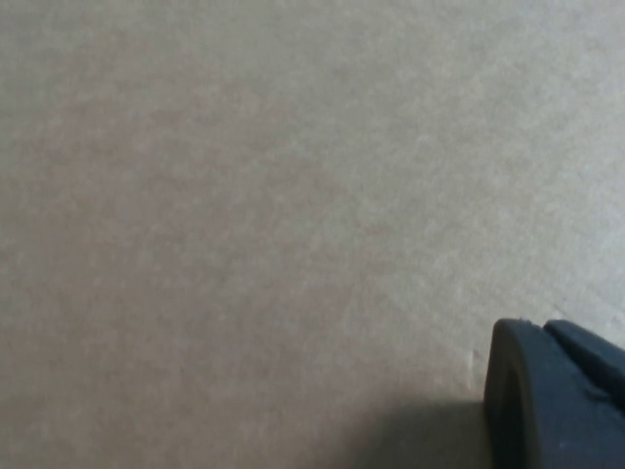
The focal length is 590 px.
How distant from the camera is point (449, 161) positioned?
146 mm

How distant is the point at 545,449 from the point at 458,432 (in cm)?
3.9

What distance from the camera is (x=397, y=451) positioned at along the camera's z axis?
0.355ft

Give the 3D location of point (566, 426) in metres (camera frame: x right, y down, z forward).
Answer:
(0.035, 0.024, 0.079)

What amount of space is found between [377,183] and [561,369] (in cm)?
6.1

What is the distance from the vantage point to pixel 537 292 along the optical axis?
0.420 ft

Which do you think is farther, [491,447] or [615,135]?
[615,135]

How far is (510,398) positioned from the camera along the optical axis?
4.02 inches

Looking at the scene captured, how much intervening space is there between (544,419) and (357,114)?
9.3 cm

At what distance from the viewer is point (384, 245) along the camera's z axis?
0.430 ft

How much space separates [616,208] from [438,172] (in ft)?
0.142

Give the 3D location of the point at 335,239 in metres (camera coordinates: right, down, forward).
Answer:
(0.007, -0.001, 0.131)

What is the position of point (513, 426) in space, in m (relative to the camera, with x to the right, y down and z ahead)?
(0.035, 0.031, 0.101)

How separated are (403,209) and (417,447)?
53mm

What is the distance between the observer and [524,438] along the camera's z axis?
8.1 cm

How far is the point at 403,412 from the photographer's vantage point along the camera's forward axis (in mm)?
111

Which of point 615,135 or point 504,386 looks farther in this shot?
point 615,135

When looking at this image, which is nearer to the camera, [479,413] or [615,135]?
[479,413]

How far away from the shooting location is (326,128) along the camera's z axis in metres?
0.148

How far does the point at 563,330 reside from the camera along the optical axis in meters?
0.106
